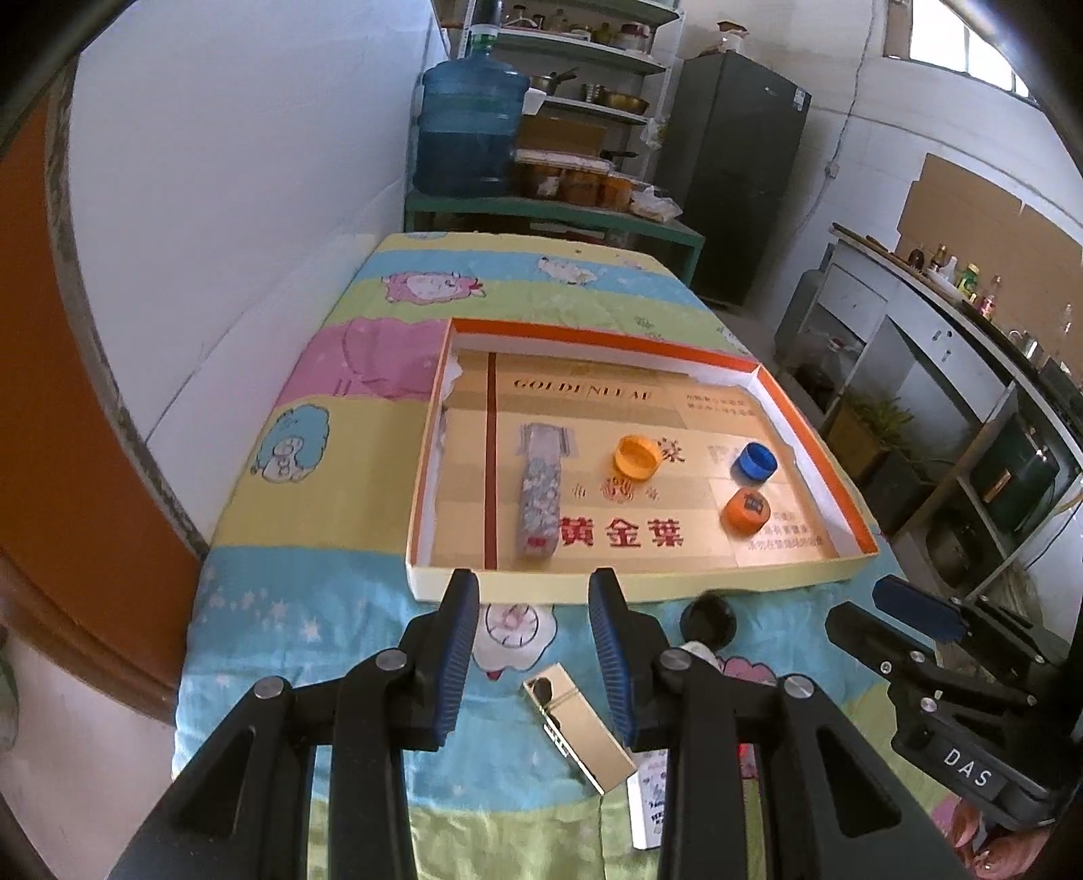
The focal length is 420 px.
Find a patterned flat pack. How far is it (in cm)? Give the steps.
Location: (539, 490)
Opposite edges: (520, 491), (560, 493)
Size in pixels = √((560 - 520)² + (493 - 491)²) = 40 px
Real size ≈ 2.1 cm
Depth = focal length × real size / size in pixels = 420 × 2.1 / 40 = 22.1 cm
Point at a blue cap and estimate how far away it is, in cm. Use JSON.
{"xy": [755, 462], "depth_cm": 29.1}
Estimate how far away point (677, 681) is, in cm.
6.9
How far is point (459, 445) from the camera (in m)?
0.26
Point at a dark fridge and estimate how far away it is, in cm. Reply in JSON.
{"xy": [737, 169], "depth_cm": 147.1}
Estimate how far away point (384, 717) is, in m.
0.06
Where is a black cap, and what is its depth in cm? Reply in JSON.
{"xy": [708, 620], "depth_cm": 18.8}
